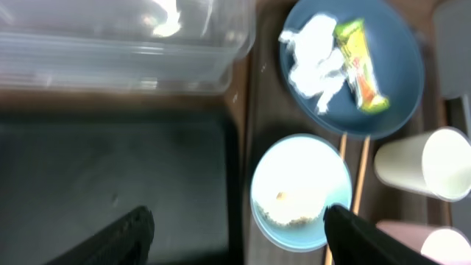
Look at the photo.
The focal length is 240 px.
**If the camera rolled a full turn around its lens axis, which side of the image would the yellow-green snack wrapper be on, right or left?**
right

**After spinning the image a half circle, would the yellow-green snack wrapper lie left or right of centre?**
left

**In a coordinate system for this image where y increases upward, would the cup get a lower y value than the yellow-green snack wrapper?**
yes

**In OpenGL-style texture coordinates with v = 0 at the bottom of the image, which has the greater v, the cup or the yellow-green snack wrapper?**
the yellow-green snack wrapper

